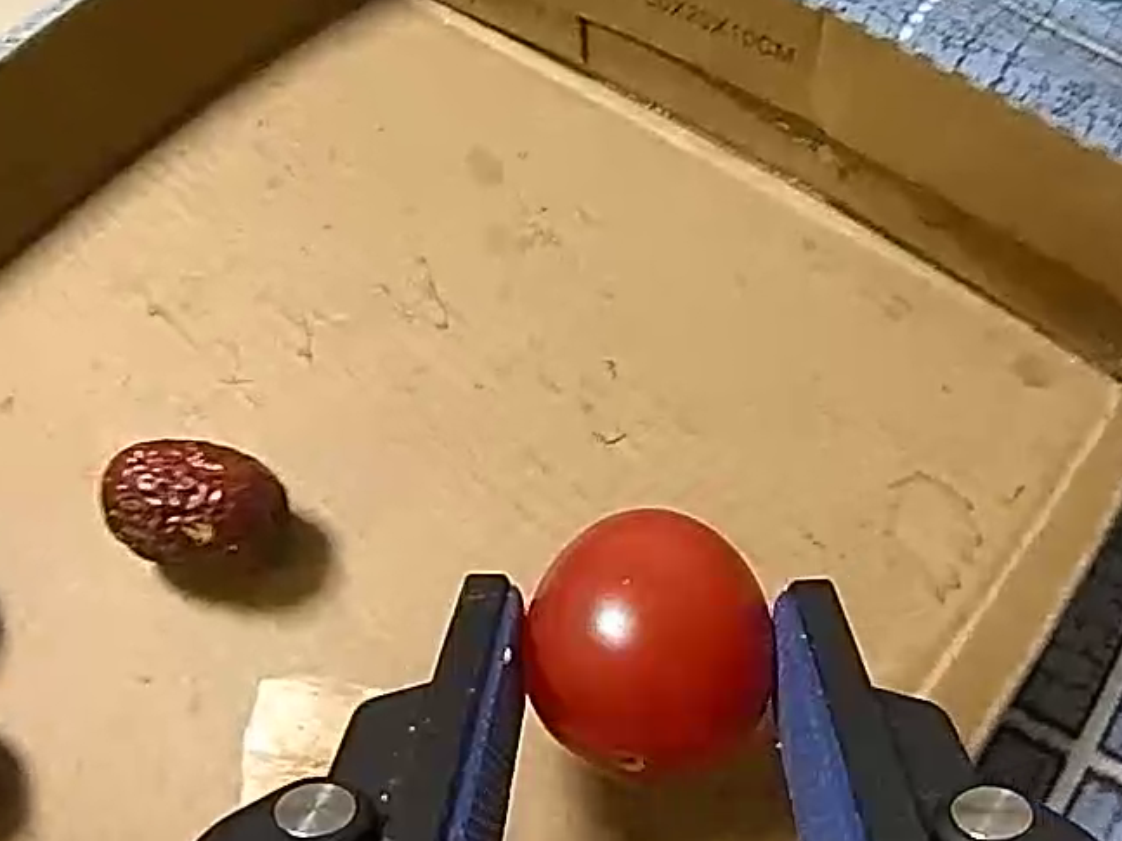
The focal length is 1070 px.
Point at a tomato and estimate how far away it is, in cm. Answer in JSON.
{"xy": [651, 642], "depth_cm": 11.0}
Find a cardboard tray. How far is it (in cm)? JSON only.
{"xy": [1020, 174], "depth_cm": 15.7}
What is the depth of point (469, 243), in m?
0.193
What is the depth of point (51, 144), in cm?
20.0
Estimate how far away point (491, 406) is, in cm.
17.2
